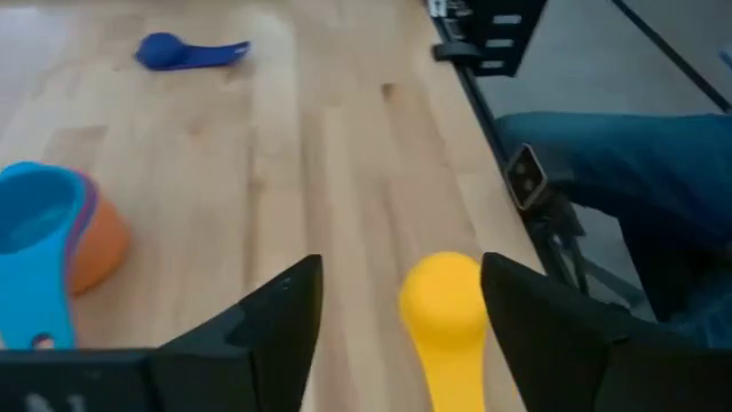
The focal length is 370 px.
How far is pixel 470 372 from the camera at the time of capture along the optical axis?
9.47 inches

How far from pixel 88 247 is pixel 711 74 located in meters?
2.453

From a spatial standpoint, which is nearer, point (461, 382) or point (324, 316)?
point (461, 382)

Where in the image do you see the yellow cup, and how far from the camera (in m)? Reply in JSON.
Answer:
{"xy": [440, 303], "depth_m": 0.236}

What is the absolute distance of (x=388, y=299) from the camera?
271mm

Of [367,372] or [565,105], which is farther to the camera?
[565,105]

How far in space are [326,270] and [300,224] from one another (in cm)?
4.7

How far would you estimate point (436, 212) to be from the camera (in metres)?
0.316

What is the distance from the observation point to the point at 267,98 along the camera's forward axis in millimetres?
391

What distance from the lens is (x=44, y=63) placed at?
41.1 centimetres

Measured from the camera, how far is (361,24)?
479 millimetres

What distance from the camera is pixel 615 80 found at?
1717 millimetres

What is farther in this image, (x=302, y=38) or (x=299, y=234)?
(x=302, y=38)

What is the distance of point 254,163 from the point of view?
0.340 metres

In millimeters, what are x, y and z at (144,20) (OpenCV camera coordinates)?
(-286, -241, 468)

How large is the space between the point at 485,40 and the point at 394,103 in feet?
1.146

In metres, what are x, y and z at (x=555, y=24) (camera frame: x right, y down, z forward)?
(1.008, -1.000, 1.988)

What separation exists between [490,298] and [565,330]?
3.3 centimetres
